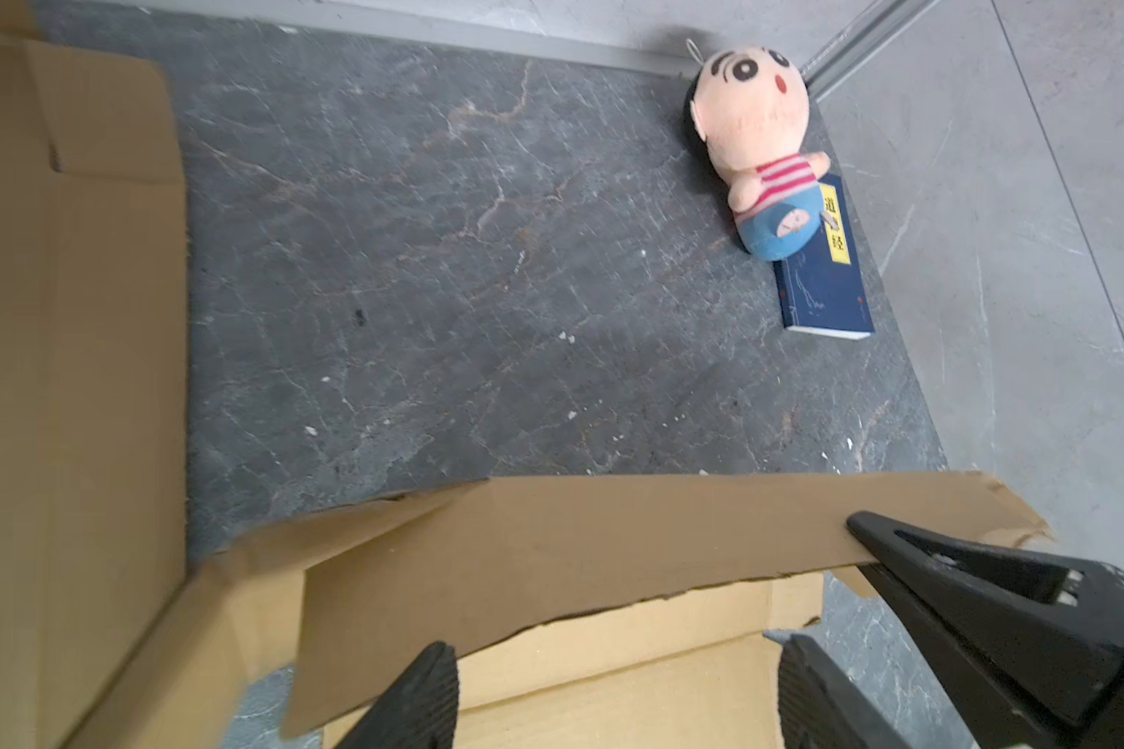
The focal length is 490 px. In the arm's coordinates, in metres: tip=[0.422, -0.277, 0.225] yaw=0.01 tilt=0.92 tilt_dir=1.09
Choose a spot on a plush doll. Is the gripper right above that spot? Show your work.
Plush doll: pixel (749, 104)
Spot straight below the gripper: (410, 606)
Offset right in the picture ≈ 0.202 m
Offset up in the picture ≈ 0.348 m
Picture right, in the arm's axes = (cos(yaw), sin(yaw)) = (cos(0.01), sin(0.01)) = (1.000, 0.010)
Picture up, in the arm's axes = (-sin(yaw), cos(yaw)) = (-0.010, 1.000)
Move = offset right × picture right + offset up × picture up = 0.202 × (1.000, 0.010) + 0.348 × (-0.010, 1.000) = (0.199, 0.350) m
Target = tip + move = (0.422, -0.277) + (0.199, 0.350) = (0.621, 0.073) m
Length of the move = √(0.199² + 0.350²) = 0.403 m
Lined up (within 0.02 m)? 0.403 ≥ 0.02, so no
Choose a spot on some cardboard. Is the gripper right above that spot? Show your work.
Cardboard: pixel (53, 280)
Spot straight below the gripper: (410, 606)
Offset right in the picture ≈ -0.163 m
Offset up in the picture ≈ 0.131 m
Picture right, in the arm's axes = (cos(yaw), sin(yaw)) = (cos(0.01), sin(0.01)) = (1.000, 0.010)
Picture up, in the arm's axes = (-sin(yaw), cos(yaw)) = (-0.010, 1.000)
Move = offset right × picture right + offset up × picture up = -0.163 × (1.000, 0.010) + 0.131 × (-0.010, 1.000) = (-0.164, 0.129) m
Target = tip + move = (0.422, -0.277) + (-0.164, 0.129) = (0.258, -0.148) m
Length of the move = √((-0.164)² + 0.129²) = 0.209 m
Lined up (within 0.02 m)? 0.209 ≥ 0.02, so no
